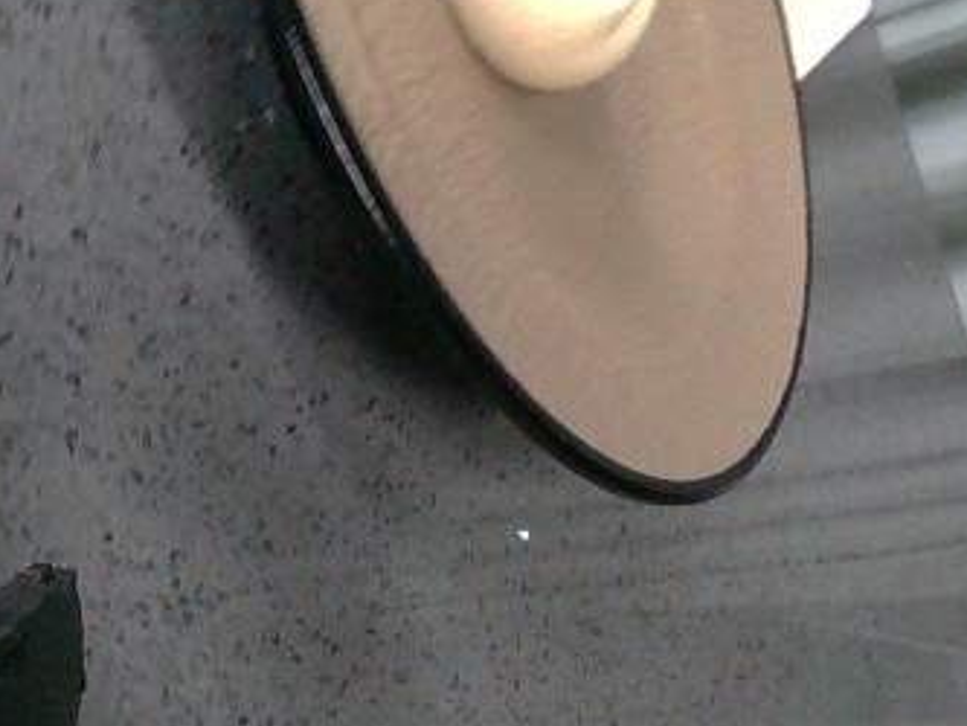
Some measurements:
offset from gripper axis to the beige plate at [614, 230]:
0.03 meters right / 0.05 meters down
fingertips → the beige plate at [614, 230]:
0.19 meters
